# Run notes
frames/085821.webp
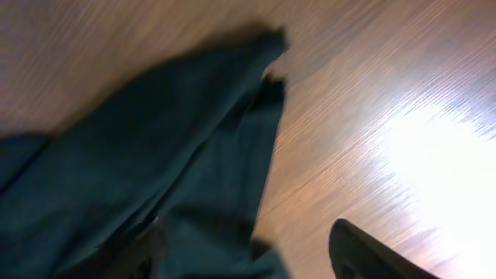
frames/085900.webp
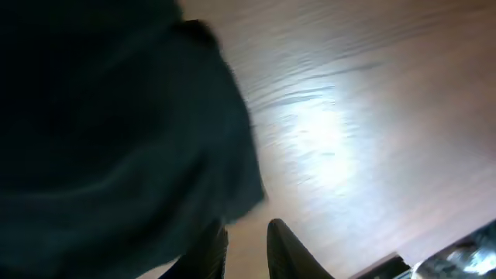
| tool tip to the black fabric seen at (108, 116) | 0.10 m |
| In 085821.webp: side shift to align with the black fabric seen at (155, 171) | 0.10 m left |
